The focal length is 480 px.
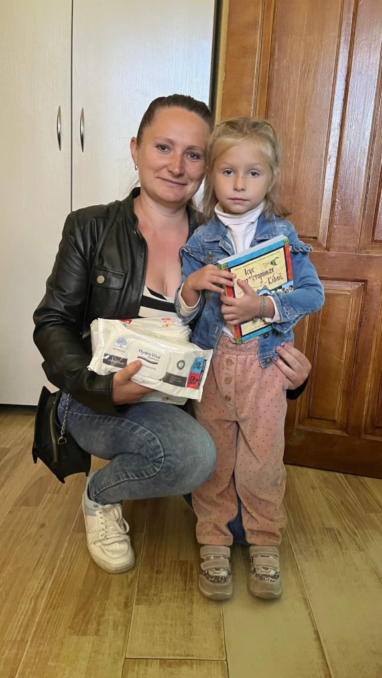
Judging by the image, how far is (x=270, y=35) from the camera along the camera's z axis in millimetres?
1607

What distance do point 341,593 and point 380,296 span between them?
99 cm

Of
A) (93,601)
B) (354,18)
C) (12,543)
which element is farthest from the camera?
(354,18)

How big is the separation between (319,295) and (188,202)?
0.45 m

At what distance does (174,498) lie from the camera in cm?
153

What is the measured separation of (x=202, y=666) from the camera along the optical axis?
2.98 feet

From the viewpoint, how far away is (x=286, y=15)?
1596 millimetres

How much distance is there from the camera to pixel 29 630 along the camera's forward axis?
97 cm

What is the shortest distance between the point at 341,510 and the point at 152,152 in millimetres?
1208

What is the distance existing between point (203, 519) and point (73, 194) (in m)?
1.41

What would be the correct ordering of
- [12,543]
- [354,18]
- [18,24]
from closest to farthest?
[12,543], [354,18], [18,24]

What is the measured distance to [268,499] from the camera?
1.19 meters

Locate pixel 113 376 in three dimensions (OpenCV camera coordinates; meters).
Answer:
(-0.16, 0.08, 1.02)

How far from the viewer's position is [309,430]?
183 cm

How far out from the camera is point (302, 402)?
71.6 inches

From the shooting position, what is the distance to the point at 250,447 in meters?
1.18

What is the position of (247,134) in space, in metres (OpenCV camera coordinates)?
(0.13, -0.46, 1.08)

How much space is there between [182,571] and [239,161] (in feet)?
3.26

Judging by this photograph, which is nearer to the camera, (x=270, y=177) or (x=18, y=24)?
(x=270, y=177)

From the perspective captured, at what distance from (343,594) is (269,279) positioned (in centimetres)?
77

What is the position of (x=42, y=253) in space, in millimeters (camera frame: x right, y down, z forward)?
(-635, -368, 2043)

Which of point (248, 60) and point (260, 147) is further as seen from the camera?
point (248, 60)
